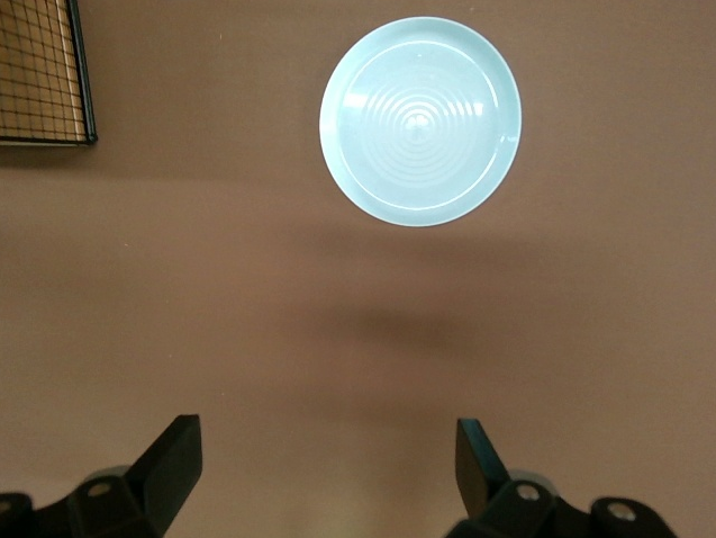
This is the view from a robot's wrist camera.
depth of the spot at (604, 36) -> It's roughly 377 mm from the lens.
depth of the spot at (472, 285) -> It's roughly 448 mm from the lens.
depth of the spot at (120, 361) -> It's roughly 529 mm from the lens.
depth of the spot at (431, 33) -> It's roughly 388 mm from the lens.
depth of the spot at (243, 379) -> It's roughly 512 mm from the lens.
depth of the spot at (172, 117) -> It's roughly 445 mm from the lens.
